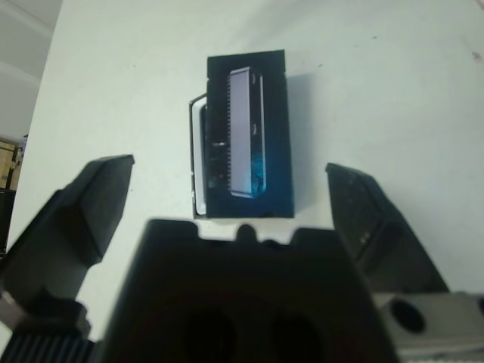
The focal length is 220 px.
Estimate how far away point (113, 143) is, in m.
0.295
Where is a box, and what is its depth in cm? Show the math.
Pixel: (239, 121)
Edges: (234, 55), (243, 217)
Span in the image = √((243 - 234)² + (217 - 55)²) = 162 px
True span ≈ 10.8 cm
Depth = focal length · true span / span in the image = 220 · 10.8 / 162 = 14.7 cm
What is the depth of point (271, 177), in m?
0.134
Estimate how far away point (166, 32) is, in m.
0.280
